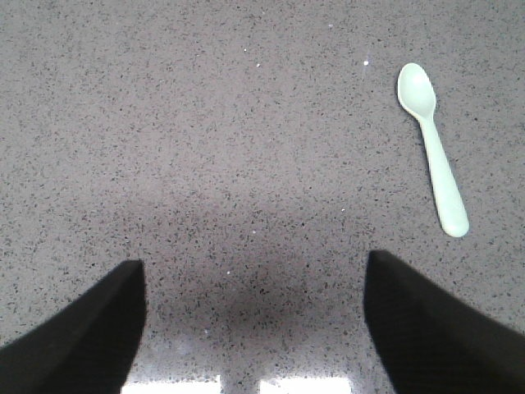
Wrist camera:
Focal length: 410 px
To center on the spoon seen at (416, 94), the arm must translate right.
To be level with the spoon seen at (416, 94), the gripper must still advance 267 millimetres.
